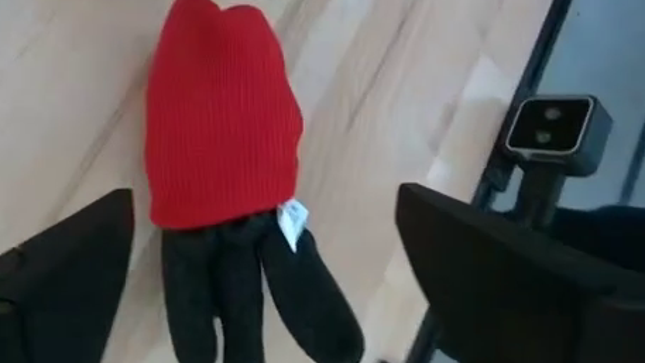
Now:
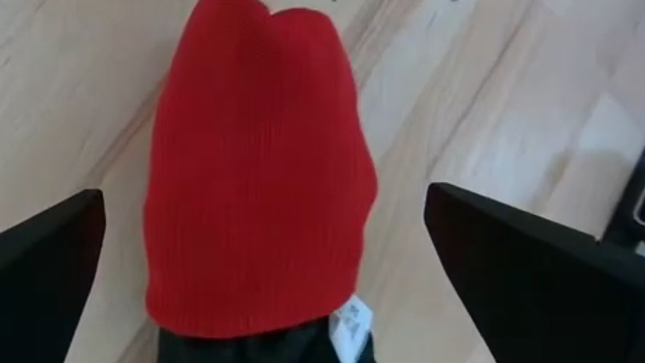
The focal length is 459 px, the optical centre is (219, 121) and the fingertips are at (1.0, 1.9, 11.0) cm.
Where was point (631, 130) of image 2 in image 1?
[504, 81]
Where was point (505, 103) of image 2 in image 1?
[405, 67]
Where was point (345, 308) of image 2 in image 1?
[287, 205]
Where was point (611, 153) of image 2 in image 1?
[491, 99]
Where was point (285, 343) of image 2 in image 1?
[248, 227]
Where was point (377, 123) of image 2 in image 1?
[308, 86]
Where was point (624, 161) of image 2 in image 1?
[501, 105]
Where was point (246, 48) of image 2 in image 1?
[205, 34]
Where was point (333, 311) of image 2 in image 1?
[279, 205]
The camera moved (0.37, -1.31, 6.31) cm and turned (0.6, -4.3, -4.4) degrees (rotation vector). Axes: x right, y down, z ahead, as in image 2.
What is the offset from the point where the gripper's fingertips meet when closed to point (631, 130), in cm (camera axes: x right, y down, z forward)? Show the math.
Same point in image 1: (504, 81)
Lens distortion: small
Without the rotation = (504, 81) rotated by (-0.6, 4.3, 4.4) degrees = (556, 108)
Shift in x = 556 − 631 = -75 px
Pixels from centre = 556 − 219 = 337 px
Depth = (focal length × move right − pixels from centre × move ahead) ÷ shift = (459 × 0.37 − 337 × 6.31) ÷ (-75) = (169.83 − 2126.47) ÷ (-75) = -1956.64 ÷ (-75) = 26.1 cm
Right of the camera ≈ 23.8 cm
Down from the camera ≈ 0.5 cm
Offset = (right, down, depth) − fingertips = (23.8, 0.5, 26.1) − (1.0, 1.9, 11.0) = (22.8, -1.4, 15.1) cm
Between the fingers? no
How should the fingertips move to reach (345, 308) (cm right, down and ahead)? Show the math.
Same point in image 1: (287, 205)
Lens distortion: small
Without the rotation = (287, 205) rotated by (-0.6, 4.3, 4.4) degrees = (316, 218)
Shift in y = 218 − 308 = -90 px
Pixels from centre = 218 − 121 = 97 px
Depth = (focal length × move down − pixels from centre × move ahead) ÷ shift = (459 × (-1.31) − 97 × 6.31) ÷ (-90) = (-601.29 − 612.07) ÷ (-90) = -1213.36 ÷ (-90) = 13.5 cm
Right of the camera = (x − centre x) × depth ÷ focal length = (345 − 219) × 13.5 ÷ 459 = 3.7 cm
Down from the camera = (y − centre y) × depth ÷ focal length = (308 − 121) × 13.5 ÷ 459 = 5.5 cm
Offset = (right, down, depth) − fingertips = (3.7, 5.5, 13.5) − (1.0, 1.9, 11.0) = (2.7, 3.6, 2.5) cm
Between the fingers? no
